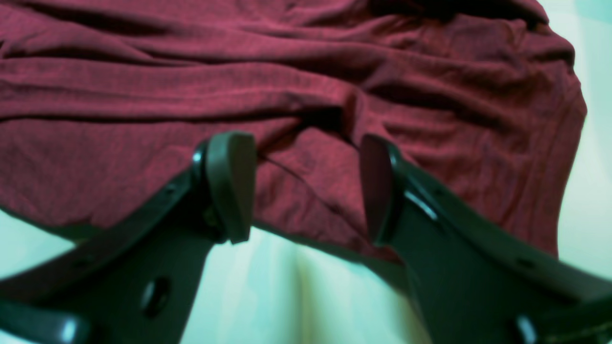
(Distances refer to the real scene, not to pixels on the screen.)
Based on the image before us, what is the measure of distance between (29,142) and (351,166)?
0.19 meters

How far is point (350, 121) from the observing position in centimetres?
16.5

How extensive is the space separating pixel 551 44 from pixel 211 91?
24.7 cm

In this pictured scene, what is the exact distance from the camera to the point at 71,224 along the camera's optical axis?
0.14 metres

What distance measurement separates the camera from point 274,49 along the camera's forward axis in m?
0.18

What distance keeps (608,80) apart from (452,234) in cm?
25.2

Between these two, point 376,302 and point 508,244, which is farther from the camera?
point 376,302

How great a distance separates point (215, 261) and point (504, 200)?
187 mm

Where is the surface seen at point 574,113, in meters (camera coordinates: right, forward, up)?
(0.192, 0.184, 0.042)

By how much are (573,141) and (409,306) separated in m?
0.16

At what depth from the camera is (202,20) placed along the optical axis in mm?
194

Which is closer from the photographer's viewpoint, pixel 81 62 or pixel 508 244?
pixel 508 244

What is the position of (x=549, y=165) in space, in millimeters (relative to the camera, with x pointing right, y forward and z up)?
(164, 175, 5)

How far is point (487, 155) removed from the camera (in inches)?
6.93

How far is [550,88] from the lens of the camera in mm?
187

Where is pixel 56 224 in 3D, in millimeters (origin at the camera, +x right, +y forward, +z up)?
(-140, 144, -29)

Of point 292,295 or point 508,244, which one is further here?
point 292,295

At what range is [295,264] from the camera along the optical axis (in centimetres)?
15.5

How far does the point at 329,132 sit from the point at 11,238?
0.20 m

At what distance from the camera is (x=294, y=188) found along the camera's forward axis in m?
0.17

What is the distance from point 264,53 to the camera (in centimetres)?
18.2
